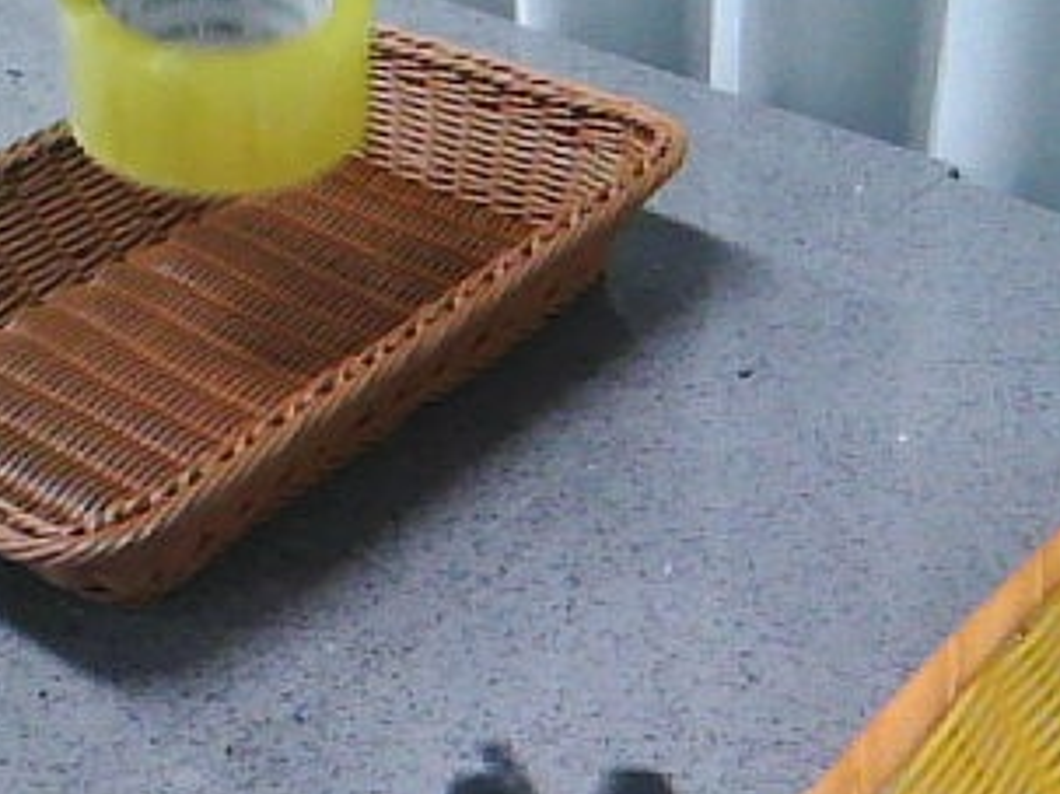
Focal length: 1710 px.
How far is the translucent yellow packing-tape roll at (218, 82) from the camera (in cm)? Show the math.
True size ≈ 10.5 cm
Edge pixels: (68, 55), (369, 55)
Apparent size = 369 − 68 = 301 px
Distance from the camera = focal length × true size / apparent size = 1710 × 10.5 / 301 = 59.7 cm
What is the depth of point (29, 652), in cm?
57.4
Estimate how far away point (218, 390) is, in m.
0.67
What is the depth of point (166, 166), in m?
0.60
